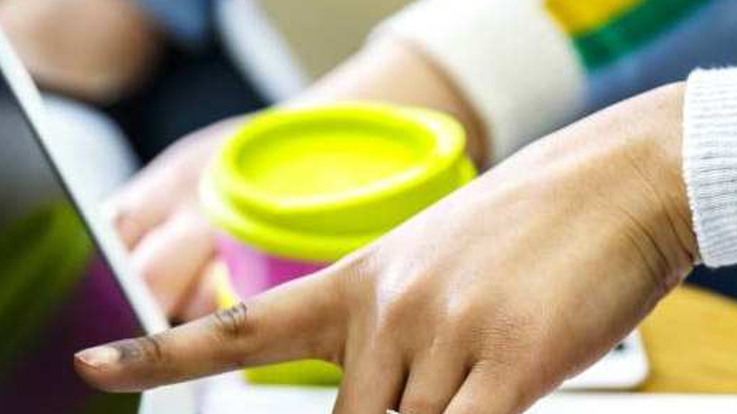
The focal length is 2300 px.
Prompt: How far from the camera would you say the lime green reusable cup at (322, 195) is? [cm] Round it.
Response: 80 cm.

